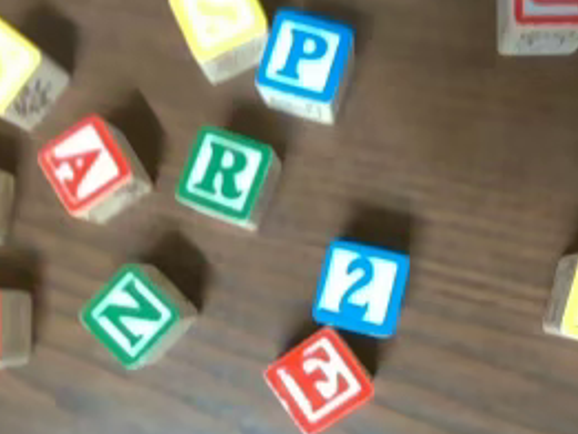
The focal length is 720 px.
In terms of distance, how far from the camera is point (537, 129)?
28.9 centimetres

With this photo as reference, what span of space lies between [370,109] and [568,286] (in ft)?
0.338

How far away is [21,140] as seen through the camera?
313mm

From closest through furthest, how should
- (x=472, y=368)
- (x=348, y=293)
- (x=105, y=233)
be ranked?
(x=348, y=293)
(x=472, y=368)
(x=105, y=233)

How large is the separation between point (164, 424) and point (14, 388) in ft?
0.223

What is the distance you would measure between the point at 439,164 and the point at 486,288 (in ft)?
0.172

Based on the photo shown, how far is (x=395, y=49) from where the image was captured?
0.983 ft

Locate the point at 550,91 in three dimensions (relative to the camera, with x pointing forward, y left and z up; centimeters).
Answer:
(29.1, -10.3, 4.9)

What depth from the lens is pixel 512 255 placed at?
0.932 feet

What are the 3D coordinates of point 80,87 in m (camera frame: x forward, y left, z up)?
(0.312, 0.090, 0.056)

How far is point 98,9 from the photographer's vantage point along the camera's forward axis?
31.6 centimetres

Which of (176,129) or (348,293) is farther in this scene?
(176,129)

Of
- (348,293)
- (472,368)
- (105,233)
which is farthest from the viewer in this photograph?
(105,233)

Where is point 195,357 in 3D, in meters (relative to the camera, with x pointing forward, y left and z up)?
(0.292, 0.038, -0.058)

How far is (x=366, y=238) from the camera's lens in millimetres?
291

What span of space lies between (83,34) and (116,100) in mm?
34

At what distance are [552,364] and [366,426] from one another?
76 mm

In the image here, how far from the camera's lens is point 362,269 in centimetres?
26.0

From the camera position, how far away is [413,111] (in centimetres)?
29.6

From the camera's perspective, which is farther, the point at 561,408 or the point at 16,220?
the point at 16,220

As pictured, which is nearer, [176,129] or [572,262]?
[572,262]

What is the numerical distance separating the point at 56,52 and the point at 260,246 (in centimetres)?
12.5

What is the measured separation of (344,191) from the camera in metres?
0.294
